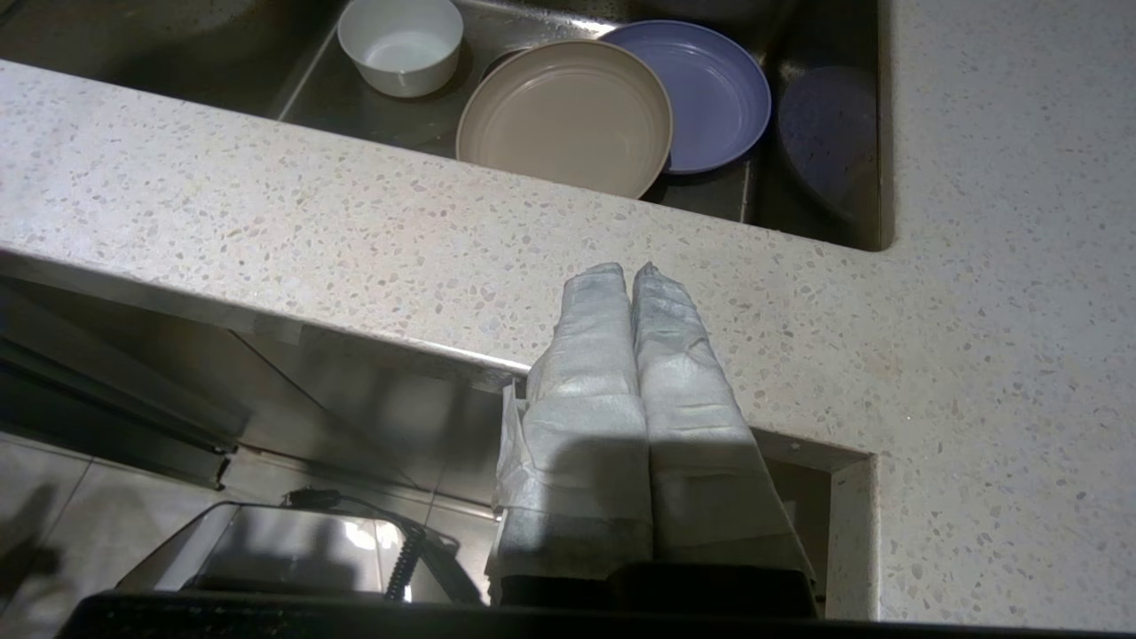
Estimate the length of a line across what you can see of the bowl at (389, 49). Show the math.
Physical size ≈ 10.9 cm
Opposite edges: (343, 49), (460, 49)
Size in the image = 460 − 343 = 117 px
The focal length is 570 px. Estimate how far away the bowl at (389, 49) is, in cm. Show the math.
Depth = focal length × physical size ÷ size in the image = 570 × 10.9 ÷ 117 = 53.1 cm
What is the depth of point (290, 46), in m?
0.540
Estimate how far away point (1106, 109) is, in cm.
30.9
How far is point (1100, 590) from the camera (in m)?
0.210
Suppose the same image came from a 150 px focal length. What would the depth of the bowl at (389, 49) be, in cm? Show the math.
Depth = focal length × physical size ÷ size in the image = 150 × 10.9 ÷ 117 = 14.0 cm
